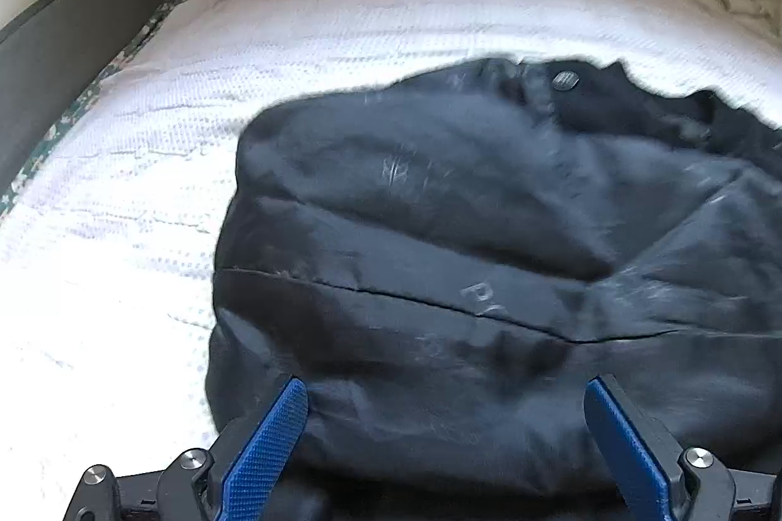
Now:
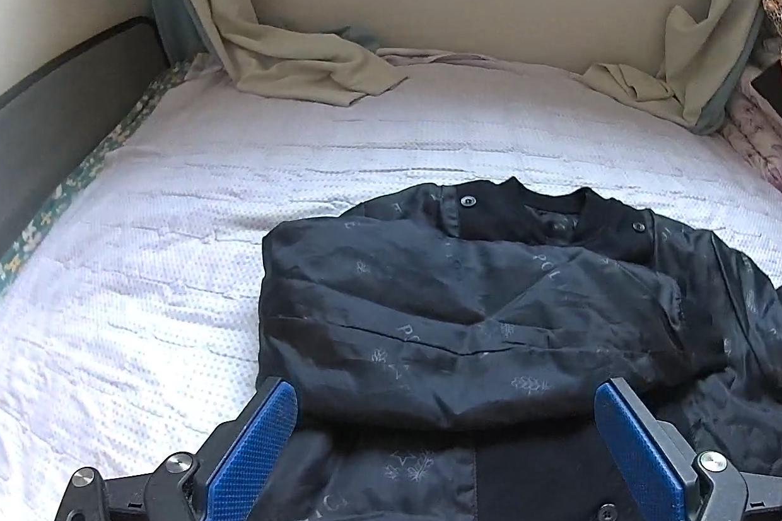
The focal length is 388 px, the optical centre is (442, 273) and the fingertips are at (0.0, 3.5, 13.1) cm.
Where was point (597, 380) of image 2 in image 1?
out of view
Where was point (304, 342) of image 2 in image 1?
[276, 321]
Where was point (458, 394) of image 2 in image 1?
[572, 424]
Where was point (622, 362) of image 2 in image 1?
out of view
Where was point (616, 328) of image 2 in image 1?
out of view
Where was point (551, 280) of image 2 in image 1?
[716, 209]
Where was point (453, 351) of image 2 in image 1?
[564, 335]
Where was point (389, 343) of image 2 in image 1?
[446, 321]
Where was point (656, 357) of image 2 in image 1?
out of view
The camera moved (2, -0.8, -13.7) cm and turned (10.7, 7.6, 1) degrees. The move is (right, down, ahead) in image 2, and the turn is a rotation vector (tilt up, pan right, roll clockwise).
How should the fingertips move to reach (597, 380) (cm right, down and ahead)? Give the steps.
In image 1: out of view, so can't triangulate
Estimated depth ≈ 25.8 cm
Right of the camera ≈ 11.2 cm
Down from the camera ≈ 7.8 cm
From the fingertips = (right, down, depth) - fingertips = (11.2, 7.8, 25.8) - (0.0, 3.5, 13.1) = (11.2, 4.3, 12.7) cm
Between the fingers? no
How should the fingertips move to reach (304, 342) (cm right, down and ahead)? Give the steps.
In image 1: (276, 321)
Lens distortion: small
Corrected for the turn = (276, 321) rotated by (-10.7, -7.6, -1) degrees = (203, 407)
Shift in x = 203 - 304 = -101 px
Pixels from centre = 203 - 442 = -239 px
Depth = (focal length × move right - pixels from centre × move ahead) / shift = (388 × 2 - (-239) × (-13.7)) / (-101) = (776 - 3274.3) / (-101) = -2498.3 / (-101) = 24.7 cm
Right of the camera ≈ -9.3 cm
Down from the camera ≈ 4.7 cm
From the fingertips = (right, down, depth) - fingertips = (-9.3, 4.7, 24.7) - (0.0, 3.5, 13.1) = (-9.3, 1.2, 11.6) cm
Between the fingers? no
